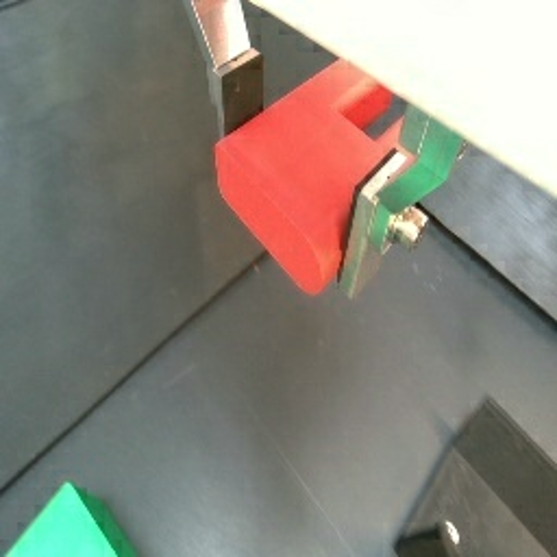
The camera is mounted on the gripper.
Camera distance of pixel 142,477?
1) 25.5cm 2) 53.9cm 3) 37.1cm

1) 25.5cm

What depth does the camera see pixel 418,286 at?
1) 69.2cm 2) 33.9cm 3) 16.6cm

2) 33.9cm

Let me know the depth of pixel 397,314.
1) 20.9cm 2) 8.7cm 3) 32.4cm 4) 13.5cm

3) 32.4cm

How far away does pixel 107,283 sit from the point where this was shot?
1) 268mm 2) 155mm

1) 268mm

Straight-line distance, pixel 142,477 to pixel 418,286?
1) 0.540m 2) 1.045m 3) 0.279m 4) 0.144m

3) 0.279m

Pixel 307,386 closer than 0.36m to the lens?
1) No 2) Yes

2) Yes

